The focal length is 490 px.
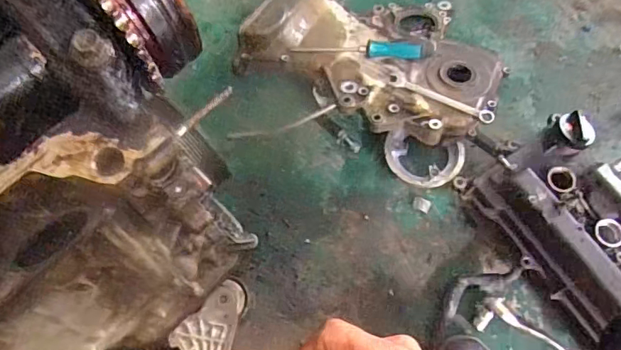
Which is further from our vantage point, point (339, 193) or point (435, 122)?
point (339, 193)

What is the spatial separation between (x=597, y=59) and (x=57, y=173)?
85.5 cm

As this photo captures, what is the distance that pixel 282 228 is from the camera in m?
0.725

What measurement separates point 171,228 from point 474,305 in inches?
16.91

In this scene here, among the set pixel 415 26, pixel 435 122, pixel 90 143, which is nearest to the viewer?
pixel 90 143

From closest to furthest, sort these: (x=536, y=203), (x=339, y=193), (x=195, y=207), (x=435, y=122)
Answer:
(x=195, y=207), (x=536, y=203), (x=435, y=122), (x=339, y=193)

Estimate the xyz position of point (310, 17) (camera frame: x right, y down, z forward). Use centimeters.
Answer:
(0.1, -25.8, 79.6)

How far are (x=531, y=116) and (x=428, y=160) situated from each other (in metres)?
0.192

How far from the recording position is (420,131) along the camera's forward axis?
0.709 meters

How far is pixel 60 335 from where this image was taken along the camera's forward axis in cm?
44.4

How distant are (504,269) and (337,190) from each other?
26.1 centimetres

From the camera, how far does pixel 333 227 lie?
0.727 metres

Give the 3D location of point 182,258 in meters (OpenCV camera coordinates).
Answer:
(-0.130, 0.085, 0.496)

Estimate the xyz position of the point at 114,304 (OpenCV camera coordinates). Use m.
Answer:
(-0.191, 0.127, 0.475)

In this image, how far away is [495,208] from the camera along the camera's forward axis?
68.5 centimetres

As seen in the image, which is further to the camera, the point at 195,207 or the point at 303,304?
the point at 303,304

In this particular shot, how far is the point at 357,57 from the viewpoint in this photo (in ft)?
2.536

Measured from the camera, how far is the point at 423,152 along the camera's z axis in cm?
73.0

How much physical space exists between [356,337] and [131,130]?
0.159 m

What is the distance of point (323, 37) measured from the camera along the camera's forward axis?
78.9 cm

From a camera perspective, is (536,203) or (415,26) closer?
(536,203)

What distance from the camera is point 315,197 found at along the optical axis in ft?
2.446

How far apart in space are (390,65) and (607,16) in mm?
407
